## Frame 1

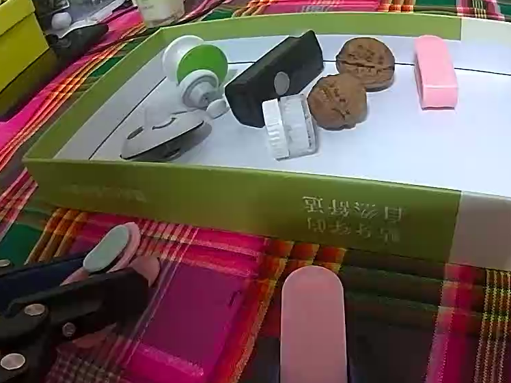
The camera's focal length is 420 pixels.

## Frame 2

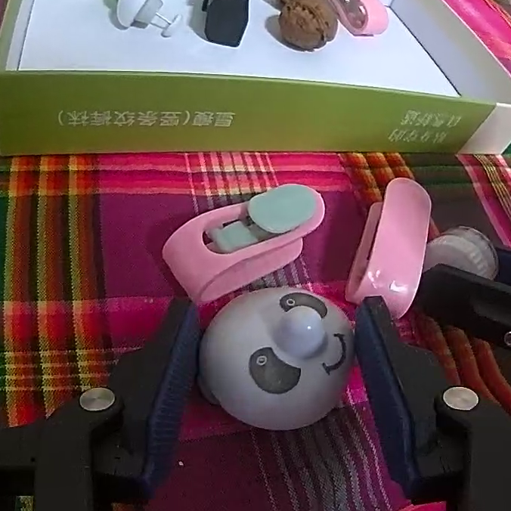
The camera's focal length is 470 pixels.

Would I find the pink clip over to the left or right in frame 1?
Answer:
Right
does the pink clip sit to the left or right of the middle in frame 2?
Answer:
Right
